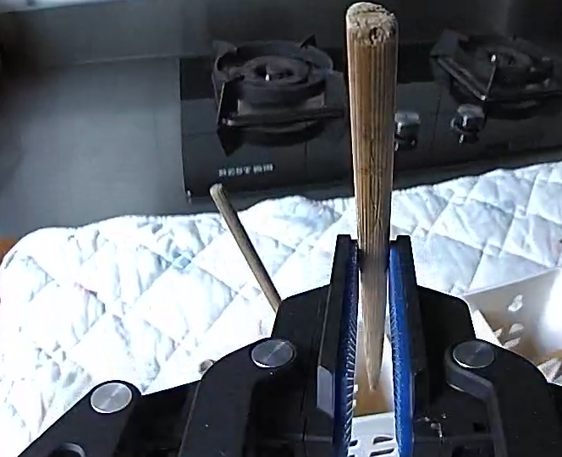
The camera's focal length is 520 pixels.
[request] Pixel (484, 26) vs pixel (181, 269): is the first one nearer the camera? Reply YES or NO.
[reply] NO
[request] What is the distance between the camera and pixel (156, 93)? Answer in a sentence.
[reply] The camera sees pixel (156, 93) at a depth of 83.2cm.
[request] Does pixel (233, 319) or pixel (367, 162) sit farther from the camera? Answer in a sentence.
[reply] Ranking pixel (233, 319) and pixel (367, 162) by depth, the farther comes out as pixel (233, 319).
[request] what depth is pixel (162, 49) at
Answer in a sentence.
[reply] In this image, the depth of pixel (162, 49) is roughly 94.7cm.
[request] How far away from the viewer does pixel (176, 109) sit? Answer in a sentence.
[reply] As far as I can tell, pixel (176, 109) is 78.9cm from the camera.
